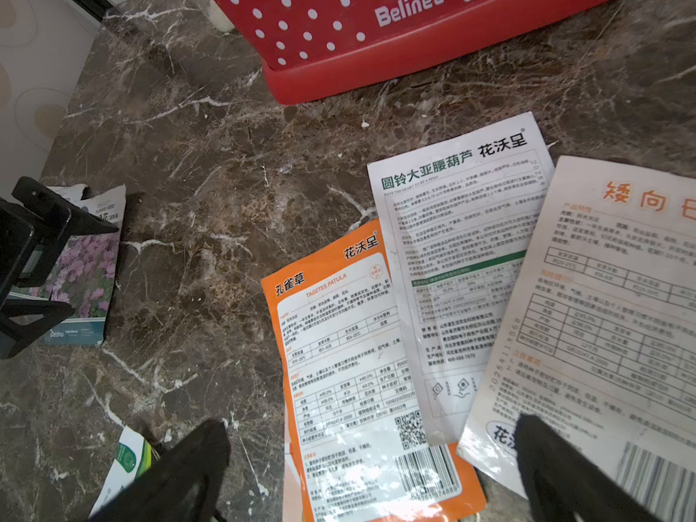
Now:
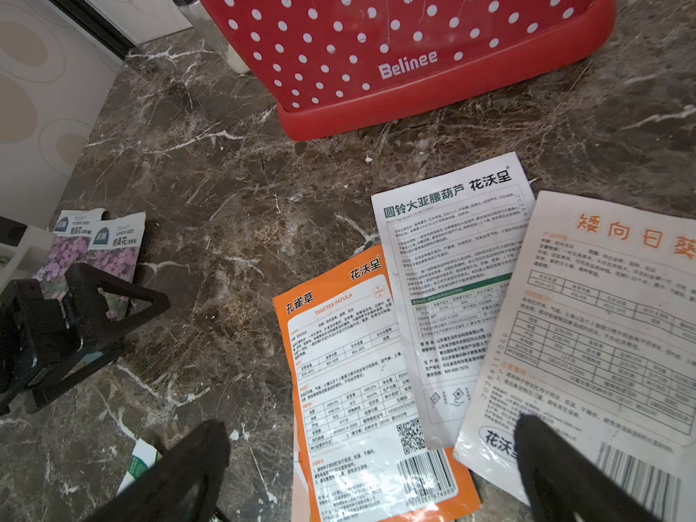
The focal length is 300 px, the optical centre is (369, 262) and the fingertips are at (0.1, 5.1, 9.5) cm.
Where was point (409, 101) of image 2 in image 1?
[410, 55]
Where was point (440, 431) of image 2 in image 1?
[443, 425]
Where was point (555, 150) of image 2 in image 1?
[579, 109]
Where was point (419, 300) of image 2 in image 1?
[420, 281]
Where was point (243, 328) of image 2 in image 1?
[231, 312]
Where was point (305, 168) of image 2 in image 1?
[295, 136]
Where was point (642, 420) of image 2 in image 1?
[674, 417]
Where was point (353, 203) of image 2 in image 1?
[348, 174]
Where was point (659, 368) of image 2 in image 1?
out of view
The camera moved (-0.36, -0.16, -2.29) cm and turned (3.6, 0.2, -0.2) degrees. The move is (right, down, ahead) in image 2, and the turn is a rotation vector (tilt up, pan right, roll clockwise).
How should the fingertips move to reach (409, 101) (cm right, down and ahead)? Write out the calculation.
In image 1: (410, 55)
Lens distortion: small
With the camera's turn undone = (410, 55) rotated by (-3.6, -0.2, 0.2) degrees = (408, 82)
Parallax in y = 82 − 101 = -19 px
Pixels from centre = 82 − 262 = -180 px
Depth = (focal length × move down − pixels from centre × move ahead) ÷ parallax = (300 × (-0.16) − (-180) × (-2.29)) ÷ (-19) = (-48 − 412.2) ÷ (-19) = -460.2 ÷ (-19) = 24.2 cm
Right of the camera ≈ 3.2 cm
Down from the camera ≈ -12.1 cm
Offset = (right, down, depth) − fingertips = (3.2, -12.1, 24.2) − (0.1, 5.1, 9.5) = (3.1, -17.2, 14.7) cm
Would closing now pinch that exact spot? no
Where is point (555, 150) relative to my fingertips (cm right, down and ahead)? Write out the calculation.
In image 1: (579, 109)
Lens distortion: small
With the camera's turn undone = (579, 109) rotated by (-3.6, -0.2, 0.2) degrees = (572, 133)
Parallax in x = 572 − 555 = 17 px
Pixels from centre = 572 − 369 = 203 px
Depth = (focal length × move right − pixels from centre × move ahead) ÷ parallax = (300 × (-0.36) − 203 × (-2.29)) ÷ 17 = (-108 − (-464.87)) ÷ 17 = 356.87 ÷ 17 = 21.0 cm
Right of the camera ≈ 13.1 cm
Down from the camera ≈ -7.3 cm
Offset = (right, down, depth) − fingertips = (13.1, -7.3, 21.0) − (0.1, 5.1, 9.5) = (13.0, -12.4, 11.5) cm
Would closing now pinch that exact spot? no
